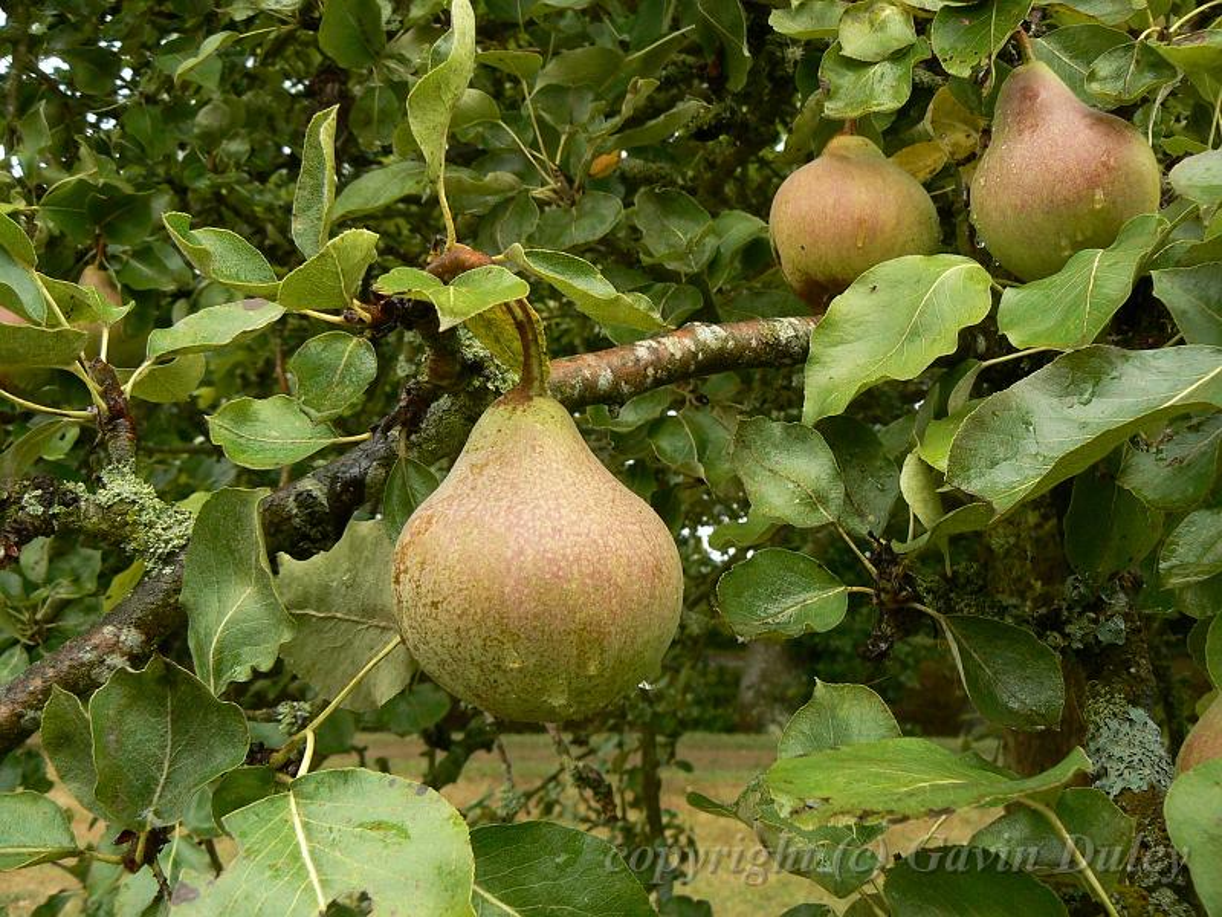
Q1. Let me know the depth of the pear at pixel x=535, y=570. Reply in plain English.
A1. The z-distance from the camera to the pear at pixel x=535, y=570 is 17.2 in.

Q2. How far away does the pear stem at pixel x=529, y=350 sit from the point where this was shot? Reply in plain English.
A2. The distance from the camera to the pear stem at pixel x=529, y=350 is 19.1 in.

Q3. Quick check: how far is the pear at pixel x=535, y=570 from the green leaf at pixel x=906, y=778? Reply in plain English.
A3. Going straight from the pear at pixel x=535, y=570 to the green leaf at pixel x=906, y=778 covers 4.1 in.

Q4. Need the closer of the spot at pixel x=1109, y=72 and the green leaf at pixel x=906, y=778 to the camera. Reply in plain English.
A4. For the spot at pixel x=1109, y=72 versus the green leaf at pixel x=906, y=778, closer to the camera is the green leaf at pixel x=906, y=778.

Q5. What depth does the camera see the spot at pixel x=484, y=497 at? Reply in plain English.
A5. From where the picture was taken, the spot at pixel x=484, y=497 is about 17.8 in away.

Q6. the depth at the spot at pixel x=533, y=595? Reply in plain English.
A6. From where the picture was taken, the spot at pixel x=533, y=595 is about 17.1 in away.

Q7. How distant is the spot at pixel x=1184, y=453 from the pear stem at pixel x=529, y=350? Reply in plain English.
A7. The Euclidean distance from the pear stem at pixel x=529, y=350 to the spot at pixel x=1184, y=453 measures 7.0 in.

